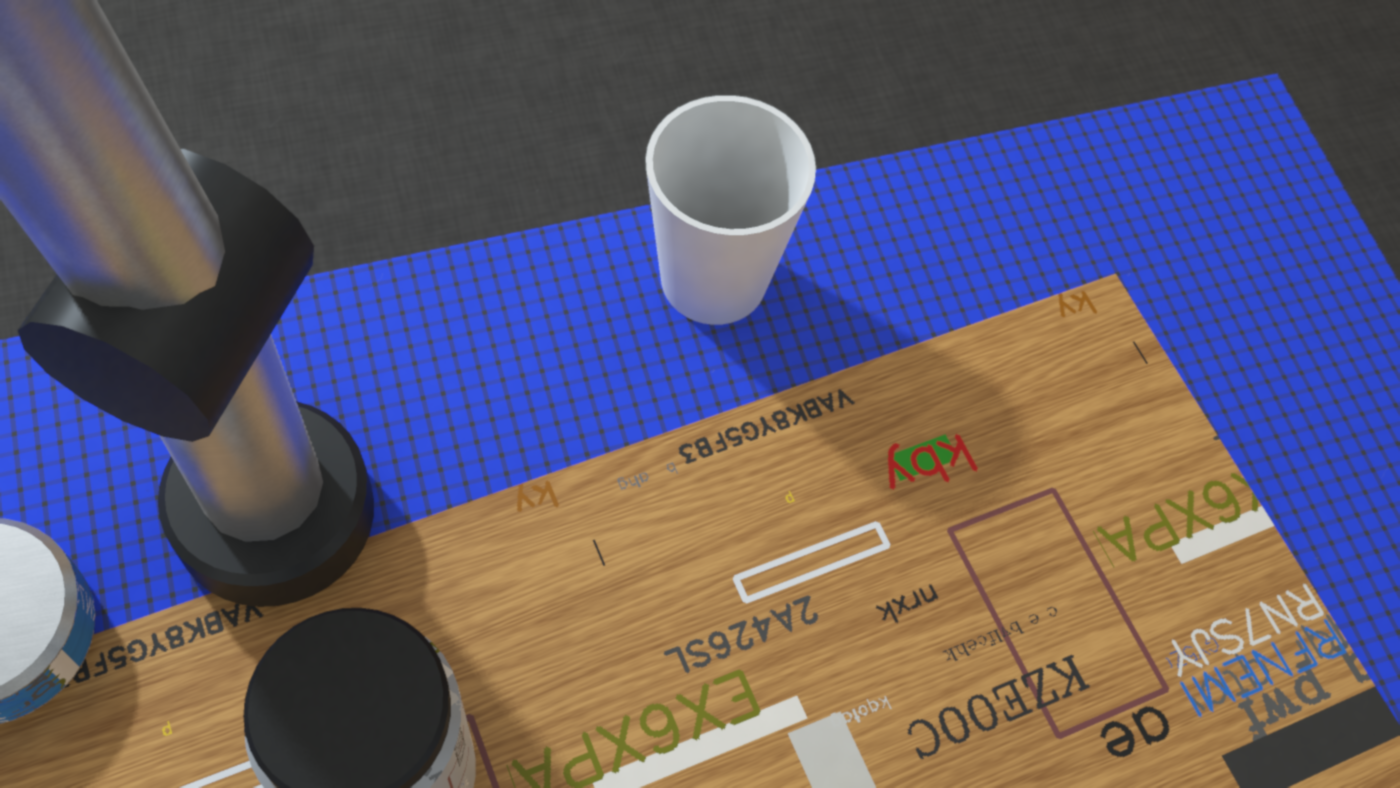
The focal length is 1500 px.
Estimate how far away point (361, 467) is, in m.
0.674
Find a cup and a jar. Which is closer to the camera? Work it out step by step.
Cup: at (726, 188), depth ≈ 75.0 cm
Jar: at (356, 708), depth ≈ 54.2 cm
Comparison: 54.2 < 75.0
Closer: jar
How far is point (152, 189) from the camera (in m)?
0.448
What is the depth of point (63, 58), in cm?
39.7
